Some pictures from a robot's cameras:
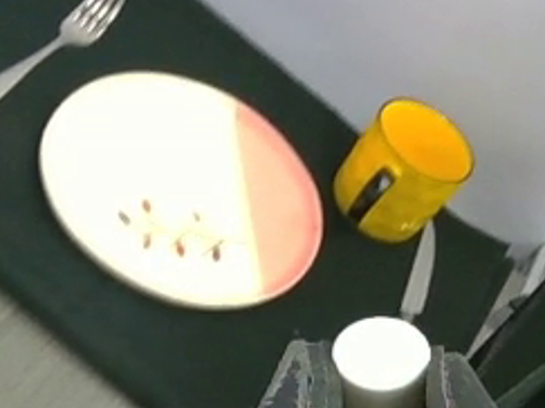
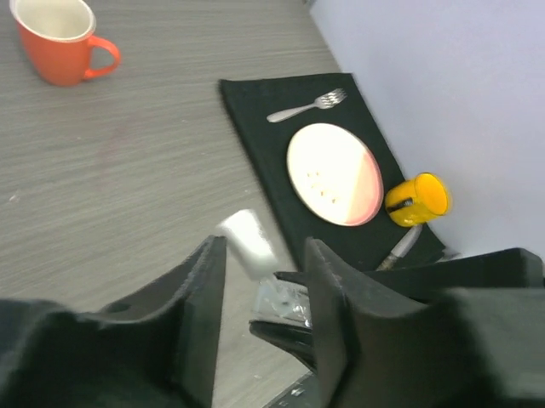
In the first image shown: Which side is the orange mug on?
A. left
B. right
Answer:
B.
